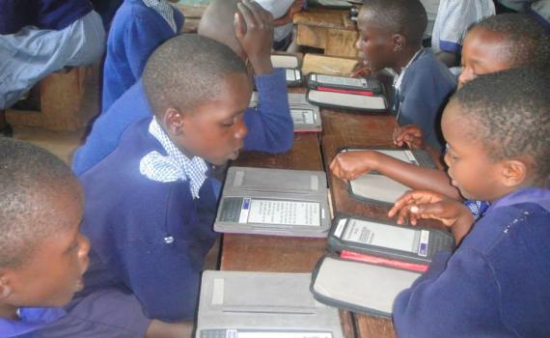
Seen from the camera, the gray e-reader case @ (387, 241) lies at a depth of 4.3 ft.
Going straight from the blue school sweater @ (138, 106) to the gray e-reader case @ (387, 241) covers 1.8 ft.
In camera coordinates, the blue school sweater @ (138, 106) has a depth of 5.0 ft.
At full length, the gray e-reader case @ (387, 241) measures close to 0.7 ft.
